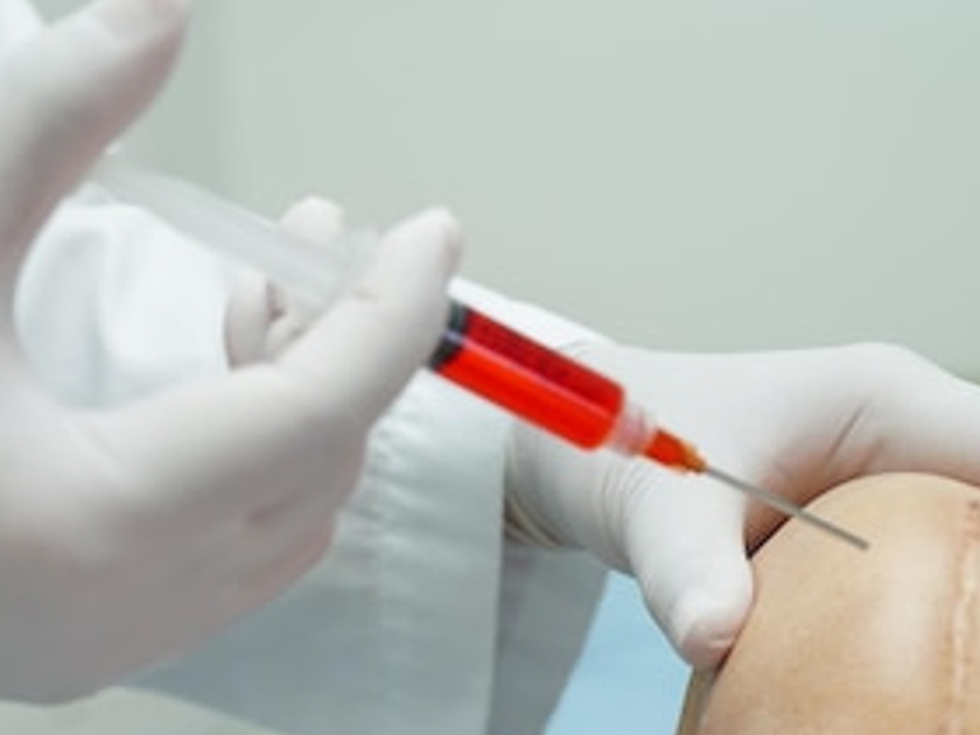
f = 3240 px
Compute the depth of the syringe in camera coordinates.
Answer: About 62.5cm from the camera.
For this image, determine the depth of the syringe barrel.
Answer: That's 63.1cm.
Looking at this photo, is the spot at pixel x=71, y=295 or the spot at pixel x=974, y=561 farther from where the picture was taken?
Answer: The spot at pixel x=71, y=295, by depth.
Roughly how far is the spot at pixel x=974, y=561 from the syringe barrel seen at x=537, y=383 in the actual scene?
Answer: About 10.3cm apart.
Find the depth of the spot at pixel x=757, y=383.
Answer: Its depth is about 73.0cm.
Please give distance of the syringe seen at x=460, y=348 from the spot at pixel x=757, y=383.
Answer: Looks like 12.7cm.
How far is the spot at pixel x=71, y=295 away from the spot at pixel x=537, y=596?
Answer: Around 14.5cm, point to point.
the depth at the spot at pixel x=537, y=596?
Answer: About 82.6cm from the camera.
